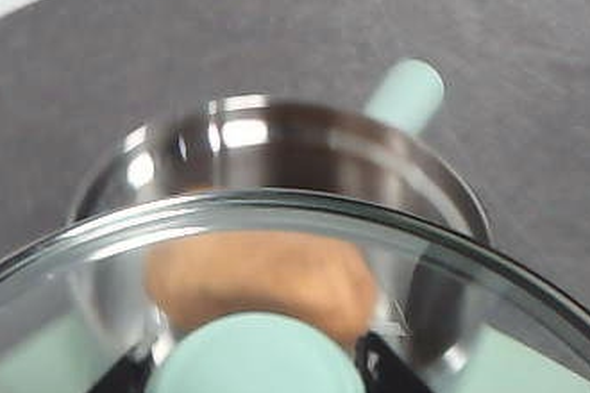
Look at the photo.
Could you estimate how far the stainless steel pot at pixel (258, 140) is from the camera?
36.3 cm
